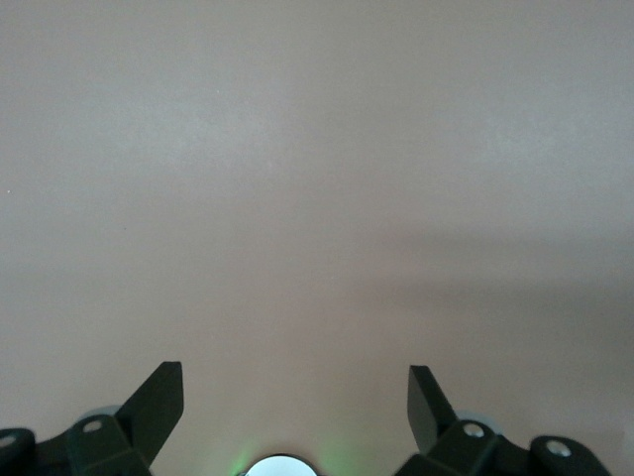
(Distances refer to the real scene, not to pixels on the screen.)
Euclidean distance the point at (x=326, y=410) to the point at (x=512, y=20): 70.4 centimeters
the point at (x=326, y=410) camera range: 68.8 centimeters
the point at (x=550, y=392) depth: 67.8 centimeters
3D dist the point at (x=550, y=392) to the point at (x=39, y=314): 90.9 centimeters
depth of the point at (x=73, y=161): 61.4 centimeters
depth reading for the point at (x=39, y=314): 65.9 centimeters
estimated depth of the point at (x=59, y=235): 63.5 centimeters
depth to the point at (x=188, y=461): 71.0 centimeters
